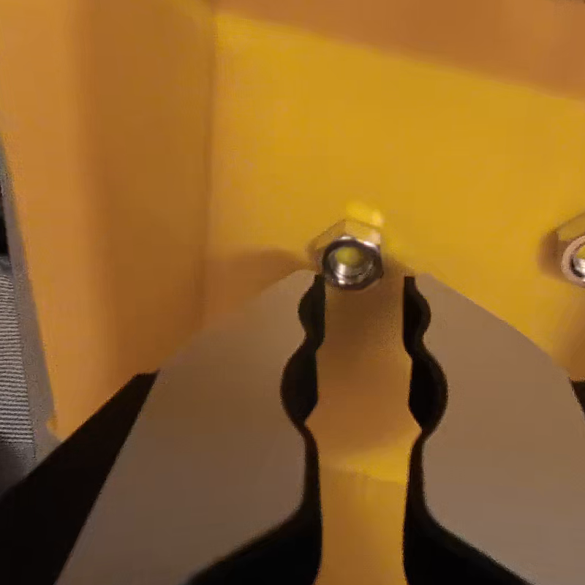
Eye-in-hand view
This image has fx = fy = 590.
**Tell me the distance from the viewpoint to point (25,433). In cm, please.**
37.7 cm

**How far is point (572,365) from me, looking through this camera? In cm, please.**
16.1 cm

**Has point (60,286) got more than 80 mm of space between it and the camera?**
yep

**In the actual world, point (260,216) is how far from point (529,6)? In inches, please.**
3.0 in

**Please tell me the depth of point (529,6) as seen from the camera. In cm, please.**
11.1 cm

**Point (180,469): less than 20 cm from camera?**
yep

